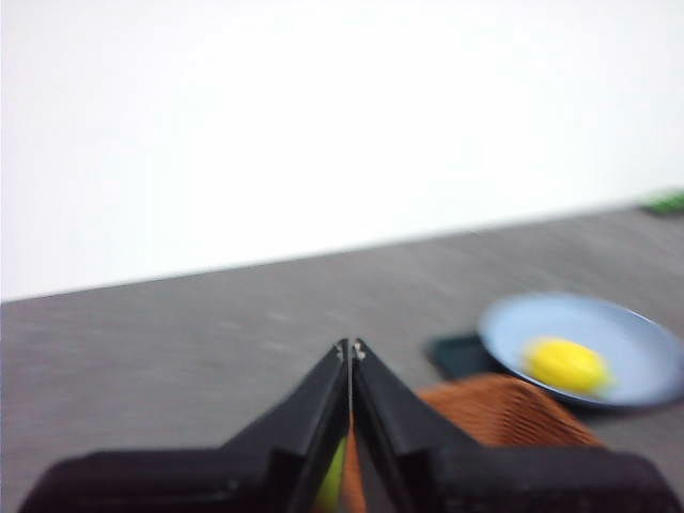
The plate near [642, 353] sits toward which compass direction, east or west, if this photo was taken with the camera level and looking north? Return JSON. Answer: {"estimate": "east"}
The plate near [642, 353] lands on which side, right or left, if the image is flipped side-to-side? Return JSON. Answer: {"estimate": "left"}
